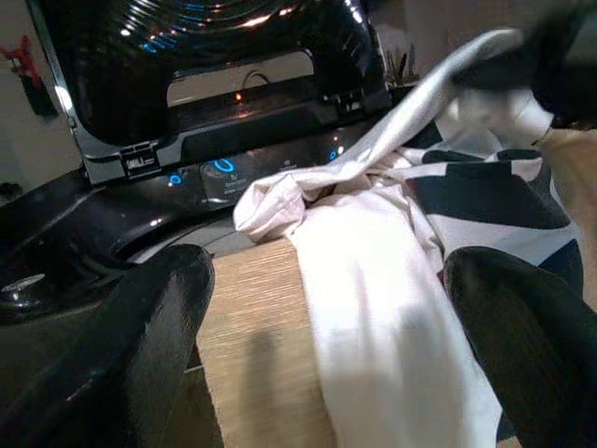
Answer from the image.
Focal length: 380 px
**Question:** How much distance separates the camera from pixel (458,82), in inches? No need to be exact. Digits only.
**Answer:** 9

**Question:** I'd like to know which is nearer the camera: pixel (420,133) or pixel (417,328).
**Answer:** pixel (417,328)

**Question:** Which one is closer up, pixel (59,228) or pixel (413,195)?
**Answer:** pixel (413,195)

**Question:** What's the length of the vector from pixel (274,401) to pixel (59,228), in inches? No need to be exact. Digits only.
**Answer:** 12

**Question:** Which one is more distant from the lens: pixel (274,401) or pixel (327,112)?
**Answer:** pixel (327,112)

